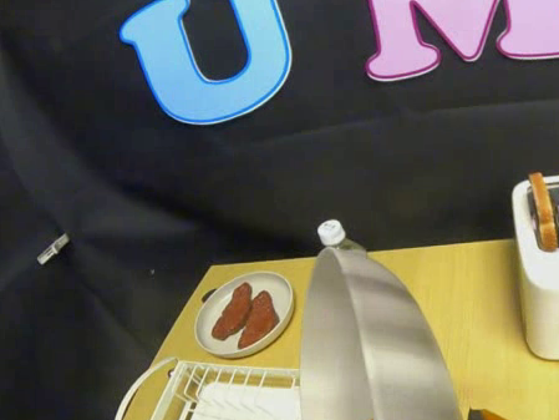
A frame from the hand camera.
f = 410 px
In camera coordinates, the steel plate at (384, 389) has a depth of 9.4 centimeters.
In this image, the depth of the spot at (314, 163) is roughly 72.3 centimeters.
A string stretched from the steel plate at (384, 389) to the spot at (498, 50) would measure 59.2 centimeters.
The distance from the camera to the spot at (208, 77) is 69.4 centimeters.
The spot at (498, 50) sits 50.0 centimeters from the camera.
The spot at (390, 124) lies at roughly 62.9 centimeters from the camera.
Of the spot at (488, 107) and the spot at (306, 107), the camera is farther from the spot at (306, 107).
